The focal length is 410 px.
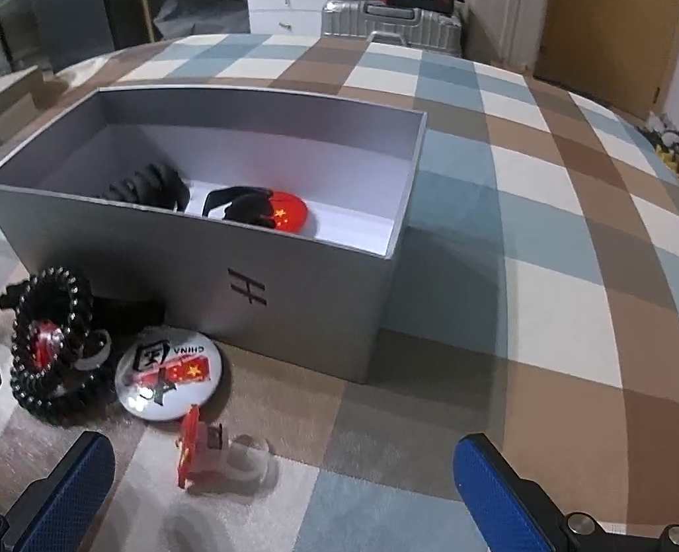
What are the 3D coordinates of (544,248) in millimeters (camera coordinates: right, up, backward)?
(114, 17, -206)

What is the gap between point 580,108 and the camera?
0.380m

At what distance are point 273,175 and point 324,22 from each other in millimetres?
1280

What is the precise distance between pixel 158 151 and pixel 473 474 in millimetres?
221

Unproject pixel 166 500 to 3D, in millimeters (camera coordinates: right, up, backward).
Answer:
(-55, -73, -110)

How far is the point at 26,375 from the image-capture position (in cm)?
12.0

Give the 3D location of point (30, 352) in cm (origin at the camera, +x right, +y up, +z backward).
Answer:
(-12.6, -2.9, -13.0)

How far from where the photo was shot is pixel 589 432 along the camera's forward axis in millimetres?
136

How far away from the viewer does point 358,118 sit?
17.2 cm

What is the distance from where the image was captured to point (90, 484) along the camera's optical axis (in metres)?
0.078

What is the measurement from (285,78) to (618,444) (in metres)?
0.368

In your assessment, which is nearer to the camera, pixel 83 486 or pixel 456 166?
pixel 83 486

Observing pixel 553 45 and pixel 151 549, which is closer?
pixel 151 549

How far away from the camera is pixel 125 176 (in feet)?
0.737

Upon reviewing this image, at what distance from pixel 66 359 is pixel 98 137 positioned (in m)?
0.144

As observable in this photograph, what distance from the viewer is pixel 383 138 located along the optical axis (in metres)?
0.177

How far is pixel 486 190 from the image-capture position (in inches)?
9.34

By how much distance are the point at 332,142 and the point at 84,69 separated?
1.414ft

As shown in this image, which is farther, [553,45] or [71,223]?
[553,45]

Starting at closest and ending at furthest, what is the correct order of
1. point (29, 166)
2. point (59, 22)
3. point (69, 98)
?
1. point (29, 166)
2. point (69, 98)
3. point (59, 22)

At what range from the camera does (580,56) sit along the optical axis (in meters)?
1.535

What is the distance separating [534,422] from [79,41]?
228.0 cm

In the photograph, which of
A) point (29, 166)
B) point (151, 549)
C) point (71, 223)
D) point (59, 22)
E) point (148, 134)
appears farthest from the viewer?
point (59, 22)
